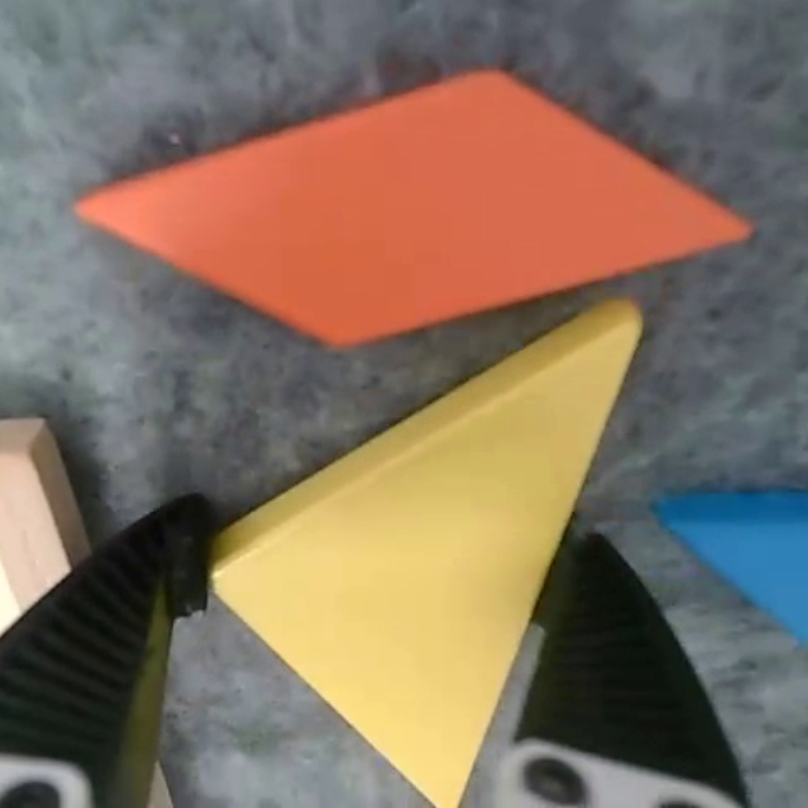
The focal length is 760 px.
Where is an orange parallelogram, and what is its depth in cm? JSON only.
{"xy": [414, 201], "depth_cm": 8.4}
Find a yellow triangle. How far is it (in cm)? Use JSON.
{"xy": [414, 623], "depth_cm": 11.9}
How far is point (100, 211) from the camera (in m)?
0.086
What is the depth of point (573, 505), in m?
0.109
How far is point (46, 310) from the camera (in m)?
0.100
